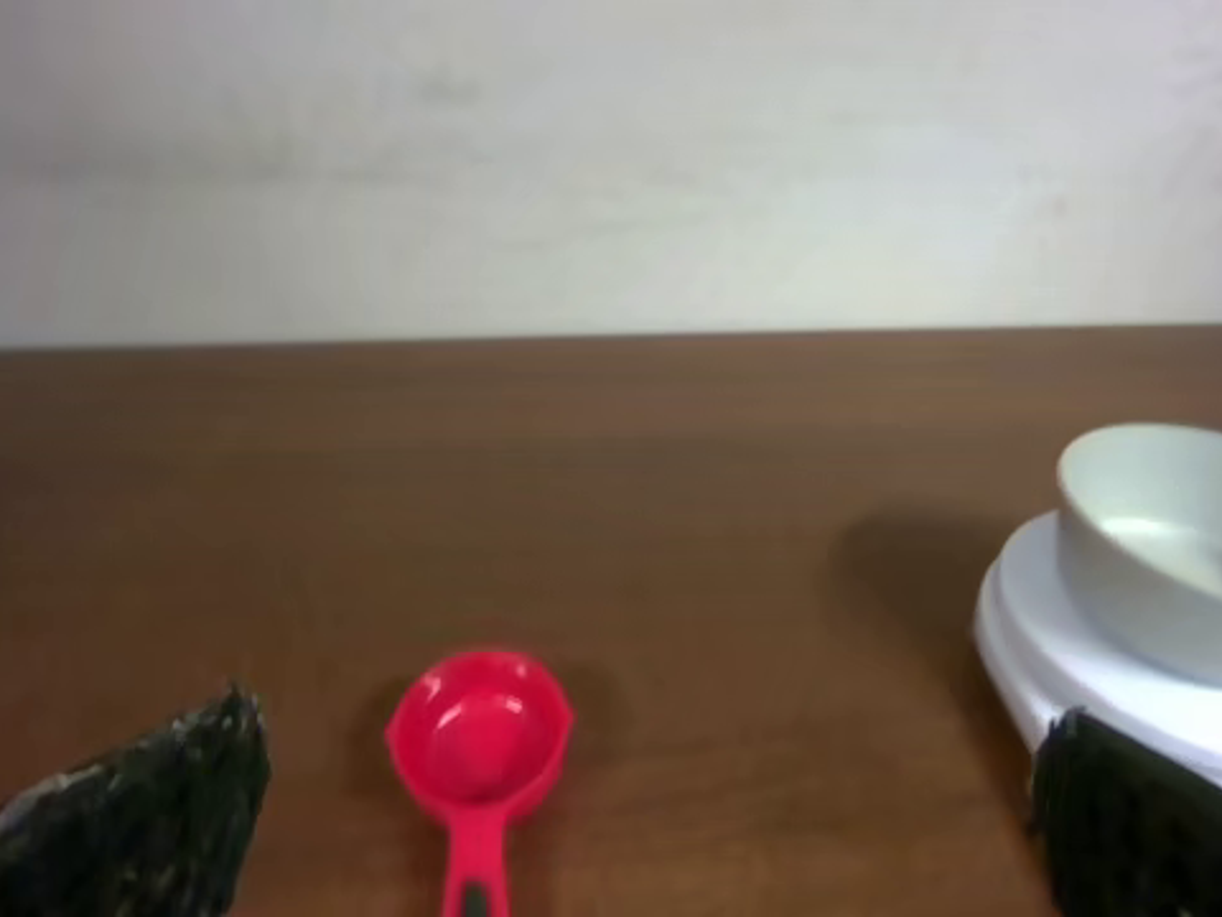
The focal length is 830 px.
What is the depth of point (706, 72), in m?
0.543
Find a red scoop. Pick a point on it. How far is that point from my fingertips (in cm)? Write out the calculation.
Where the fingertips would meet: at (657, 752), depth ≈ 9.5 cm
Red scoop: at (479, 724), depth ≈ 29.4 cm
Ahead = object depth - fingertip depth = 29.4 - 9.5 = 19.9 cm
Right of the fingertips ≈ -6.5 cm
Down from the fingertips ≈ 6.1 cm
Distance = √(ahead² + right² + down²) = √(19.9² + (-6.5)² + 6.1²) = 21.8 cm
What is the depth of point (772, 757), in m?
0.303
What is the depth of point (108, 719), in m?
0.304
